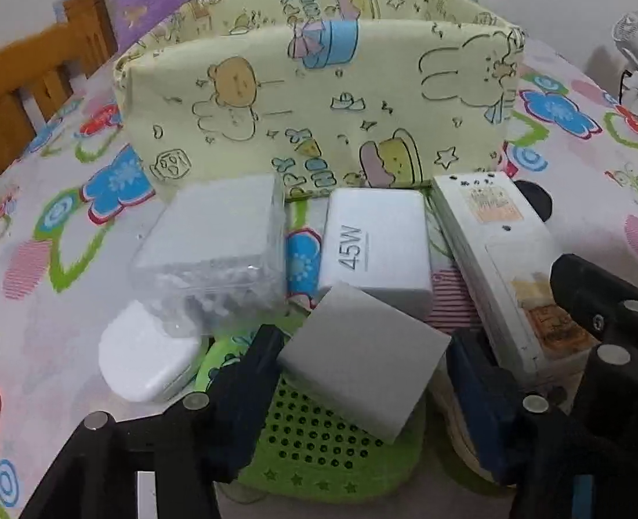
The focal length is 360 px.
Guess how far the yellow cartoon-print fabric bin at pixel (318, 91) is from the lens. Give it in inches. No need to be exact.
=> 6 in
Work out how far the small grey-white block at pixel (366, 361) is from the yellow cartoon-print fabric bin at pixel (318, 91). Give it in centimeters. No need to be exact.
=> 11 cm
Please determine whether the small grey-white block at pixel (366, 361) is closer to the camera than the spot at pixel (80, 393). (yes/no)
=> yes
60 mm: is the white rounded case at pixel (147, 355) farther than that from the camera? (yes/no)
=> yes
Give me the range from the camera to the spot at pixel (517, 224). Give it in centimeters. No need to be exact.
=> 15 cm
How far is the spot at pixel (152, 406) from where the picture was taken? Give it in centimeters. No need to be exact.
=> 14 cm
